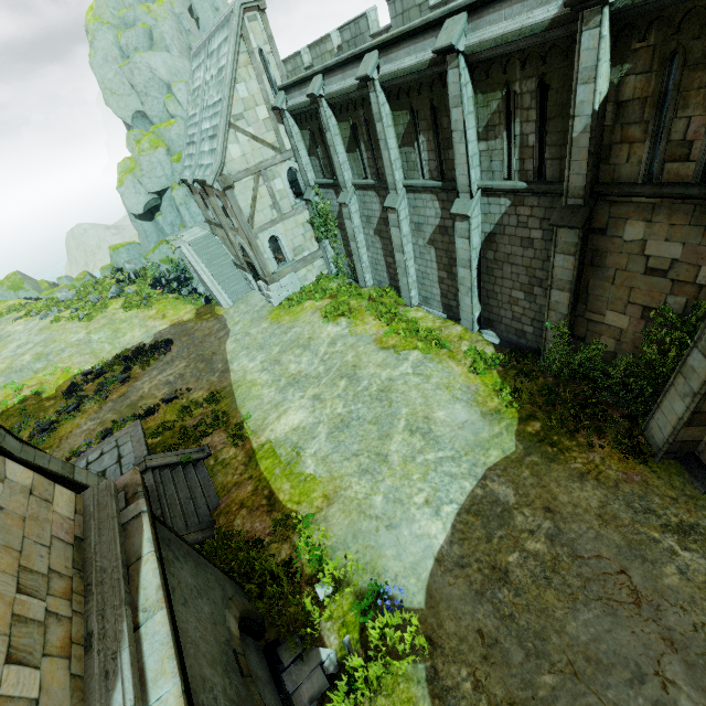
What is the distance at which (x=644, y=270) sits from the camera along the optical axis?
908 centimetres

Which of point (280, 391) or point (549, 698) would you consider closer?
point (549, 698)

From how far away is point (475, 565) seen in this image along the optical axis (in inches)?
329

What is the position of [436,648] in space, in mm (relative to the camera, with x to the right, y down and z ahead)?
(1724, 6110, 7309)

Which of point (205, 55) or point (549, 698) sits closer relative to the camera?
point (549, 698)

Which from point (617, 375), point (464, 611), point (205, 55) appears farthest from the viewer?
point (205, 55)

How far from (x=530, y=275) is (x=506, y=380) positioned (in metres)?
3.66

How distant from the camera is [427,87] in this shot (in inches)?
444

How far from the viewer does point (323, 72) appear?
1438cm

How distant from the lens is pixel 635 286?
9414 mm

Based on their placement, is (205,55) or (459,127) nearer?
(459,127)

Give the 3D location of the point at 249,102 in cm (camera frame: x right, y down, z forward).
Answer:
(-508, -1235, 1738)

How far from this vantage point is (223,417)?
15172 millimetres

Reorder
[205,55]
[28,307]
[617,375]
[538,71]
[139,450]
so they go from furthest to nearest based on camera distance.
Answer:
[28,307] > [205,55] > [139,450] > [617,375] > [538,71]

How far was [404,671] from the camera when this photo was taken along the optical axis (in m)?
7.08

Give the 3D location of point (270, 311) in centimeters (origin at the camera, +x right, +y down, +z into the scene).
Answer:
(-508, -256, 2181)

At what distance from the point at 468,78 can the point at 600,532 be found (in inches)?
485

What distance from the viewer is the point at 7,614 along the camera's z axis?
348 cm

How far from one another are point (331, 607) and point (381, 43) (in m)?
16.5

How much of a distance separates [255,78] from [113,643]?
21290mm

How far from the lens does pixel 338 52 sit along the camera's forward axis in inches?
714

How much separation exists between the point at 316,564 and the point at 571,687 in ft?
18.7

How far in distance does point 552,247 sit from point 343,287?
12.0 m
